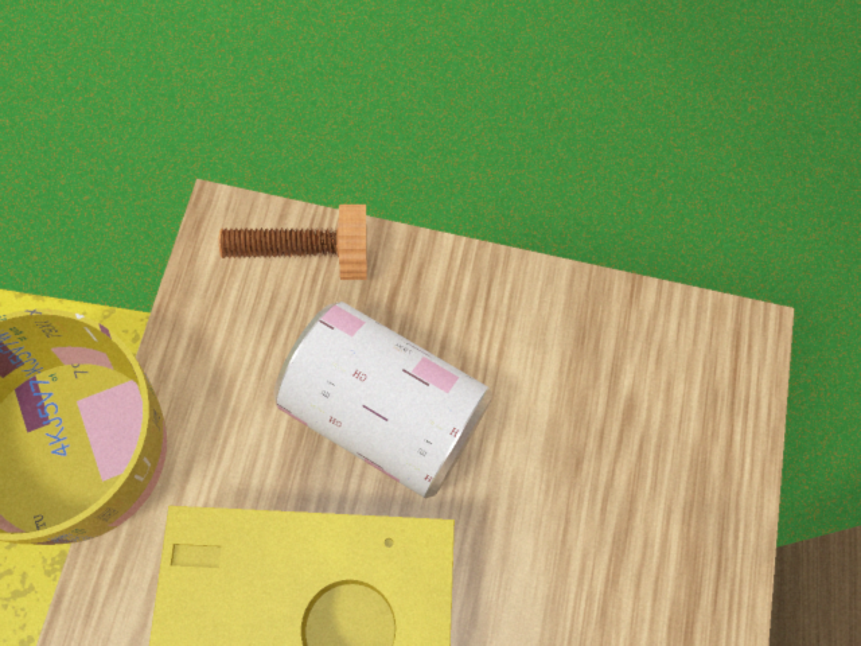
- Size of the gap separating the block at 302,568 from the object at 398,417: 0.6 inches
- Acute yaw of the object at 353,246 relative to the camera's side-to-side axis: 2°
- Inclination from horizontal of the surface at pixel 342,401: 34°
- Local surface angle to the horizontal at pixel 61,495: 0°
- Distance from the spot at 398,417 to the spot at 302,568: 3.7 inches
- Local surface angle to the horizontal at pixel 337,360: 5°
